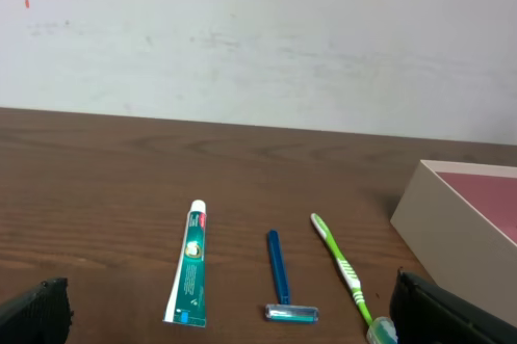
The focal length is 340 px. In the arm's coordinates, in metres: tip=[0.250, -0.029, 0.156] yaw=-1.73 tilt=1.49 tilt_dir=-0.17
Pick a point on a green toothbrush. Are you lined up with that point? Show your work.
Green toothbrush: at (382, 335)
Going straight down, the gripper lands: below the picture
Gap right in the picture: about 0.149 m
Gap up in the picture: about 0.099 m
Picture right, in the arm's axes = (cos(yaw), sin(yaw)) = (cos(-1.73), sin(-1.73)) = (-0.159, -0.987)
Picture up, in the arm's axes = (-sin(yaw), cos(yaw)) = (0.987, -0.159)
Move = gap right * picture right + gap up * picture up = 0.149 * (-0.159, -0.987) + 0.099 * (0.987, -0.159) = (0.074, -0.163) m
Target = tip + move = (0.250, -0.029) + (0.074, -0.163) = (0.324, -0.192) m
Length of the move = sqrt(0.074^2 + (-0.163)^2) = 0.179 m
Lined up (within 0.02 m)? 0.179 >= 0.02, so no
